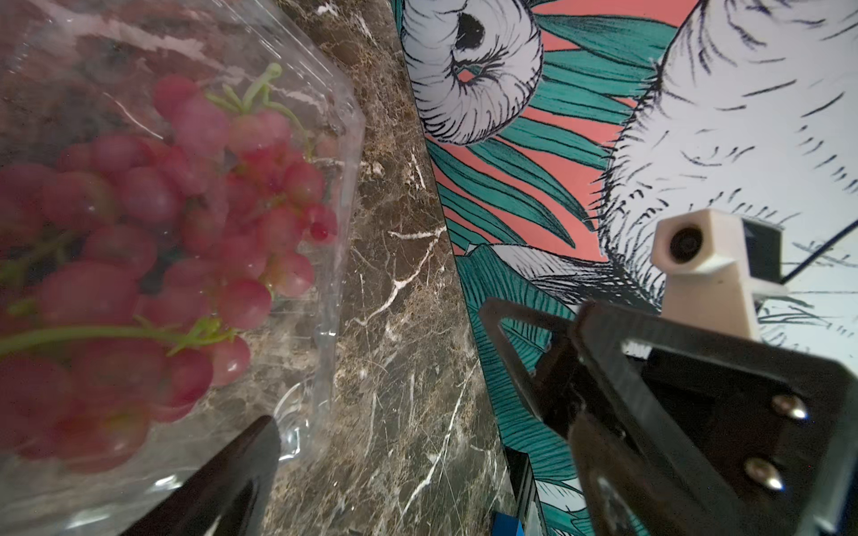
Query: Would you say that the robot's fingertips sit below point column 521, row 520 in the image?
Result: no
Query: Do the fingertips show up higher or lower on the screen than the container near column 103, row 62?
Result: lower
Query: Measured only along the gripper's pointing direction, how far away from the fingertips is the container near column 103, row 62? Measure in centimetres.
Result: 9.2
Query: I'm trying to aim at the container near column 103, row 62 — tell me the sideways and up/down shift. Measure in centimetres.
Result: left by 13.9 / up by 10.1
